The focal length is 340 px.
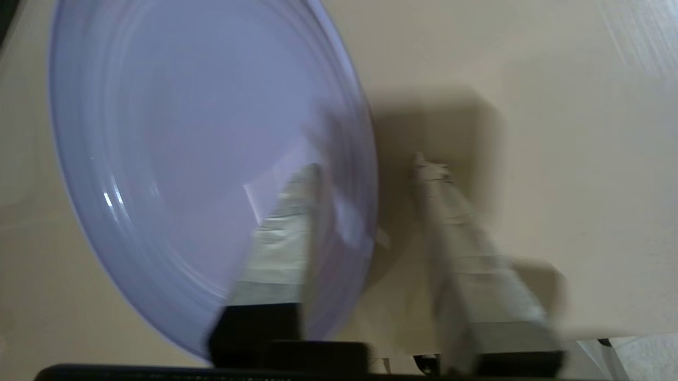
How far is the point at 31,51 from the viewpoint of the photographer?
21.7 centimetres

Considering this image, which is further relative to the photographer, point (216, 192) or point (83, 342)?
point (83, 342)

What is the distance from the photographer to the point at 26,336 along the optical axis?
1.215 ft

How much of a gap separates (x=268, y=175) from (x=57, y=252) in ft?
0.716

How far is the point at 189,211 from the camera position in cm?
21.3

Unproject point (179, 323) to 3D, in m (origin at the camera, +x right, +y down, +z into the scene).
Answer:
(-0.095, 0.078, 0.201)

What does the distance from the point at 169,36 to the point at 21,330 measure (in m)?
0.400

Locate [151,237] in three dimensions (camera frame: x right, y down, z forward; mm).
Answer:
(-119, 29, 215)

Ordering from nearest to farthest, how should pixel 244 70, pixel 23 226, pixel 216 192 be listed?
1. pixel 244 70
2. pixel 216 192
3. pixel 23 226

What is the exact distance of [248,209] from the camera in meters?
0.203

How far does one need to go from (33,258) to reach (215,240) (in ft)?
0.736

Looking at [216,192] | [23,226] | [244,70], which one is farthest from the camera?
[23,226]

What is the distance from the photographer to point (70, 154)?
19.9cm

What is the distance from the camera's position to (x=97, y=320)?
277 millimetres

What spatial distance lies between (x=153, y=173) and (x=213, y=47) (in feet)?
0.286

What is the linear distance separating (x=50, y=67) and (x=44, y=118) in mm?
77

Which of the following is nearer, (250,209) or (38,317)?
(250,209)

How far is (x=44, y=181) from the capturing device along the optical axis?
0.256m

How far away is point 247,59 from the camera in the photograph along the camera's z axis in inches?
6.83

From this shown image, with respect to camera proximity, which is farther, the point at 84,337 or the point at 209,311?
the point at 84,337

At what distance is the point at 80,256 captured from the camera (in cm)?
26.1

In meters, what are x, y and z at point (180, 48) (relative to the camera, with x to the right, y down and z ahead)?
(-0.084, -0.076, 0.180)

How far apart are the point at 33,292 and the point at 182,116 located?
283 mm
